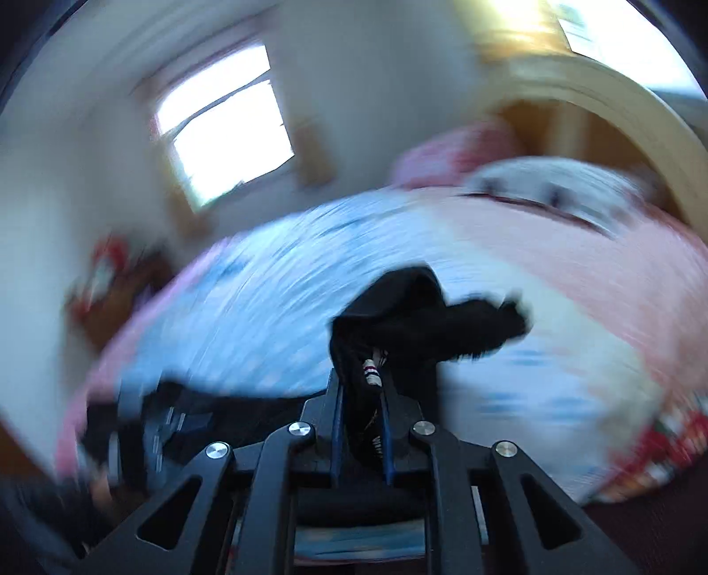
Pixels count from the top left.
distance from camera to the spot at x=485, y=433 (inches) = 6.8
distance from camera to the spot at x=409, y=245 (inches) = 24.7
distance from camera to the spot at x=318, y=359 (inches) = 14.6
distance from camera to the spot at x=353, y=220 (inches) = 38.8
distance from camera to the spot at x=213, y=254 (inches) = 55.4
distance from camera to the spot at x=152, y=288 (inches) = 79.3
